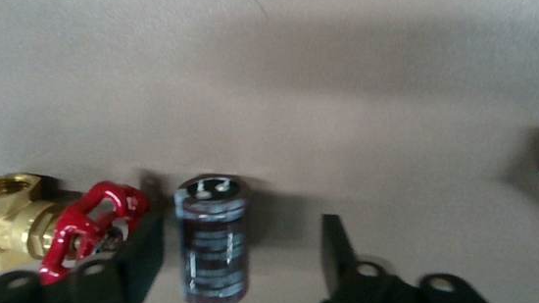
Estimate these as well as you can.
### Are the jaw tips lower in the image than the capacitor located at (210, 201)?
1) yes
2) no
1

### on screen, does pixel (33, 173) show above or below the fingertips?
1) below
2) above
2

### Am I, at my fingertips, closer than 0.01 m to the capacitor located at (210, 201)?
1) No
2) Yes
1

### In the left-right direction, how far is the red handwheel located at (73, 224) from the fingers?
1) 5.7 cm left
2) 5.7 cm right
1

